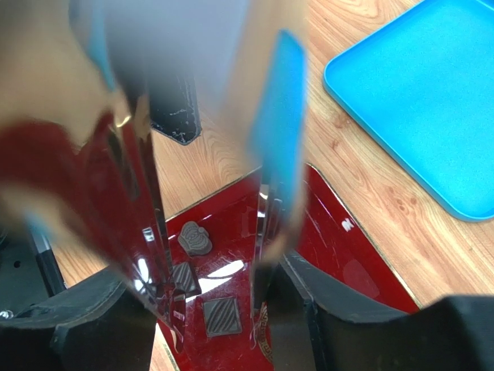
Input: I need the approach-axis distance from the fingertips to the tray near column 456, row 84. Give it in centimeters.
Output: About 20.4 centimeters along the axis.
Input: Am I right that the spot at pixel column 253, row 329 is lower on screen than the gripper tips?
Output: Yes.
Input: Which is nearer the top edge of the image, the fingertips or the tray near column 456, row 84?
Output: The tray near column 456, row 84 is nearer the top of the image than the fingertips.
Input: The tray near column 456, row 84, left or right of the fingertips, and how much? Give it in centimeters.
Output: 21.7 centimeters right or so.
